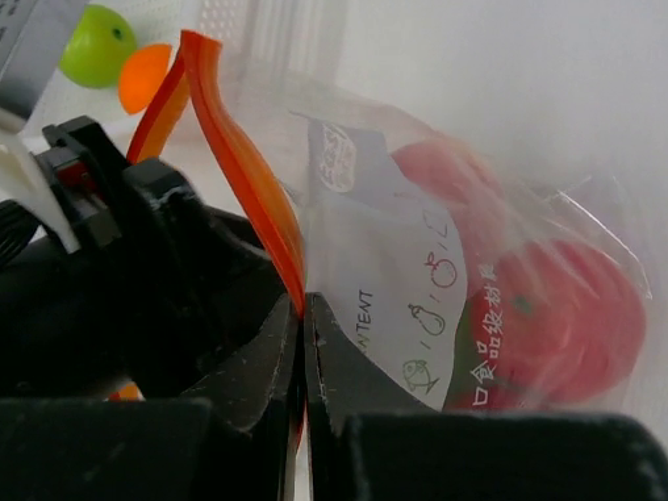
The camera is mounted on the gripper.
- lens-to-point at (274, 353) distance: 10 cm
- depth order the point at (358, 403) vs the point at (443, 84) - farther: the point at (443, 84)
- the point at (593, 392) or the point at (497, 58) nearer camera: the point at (593, 392)
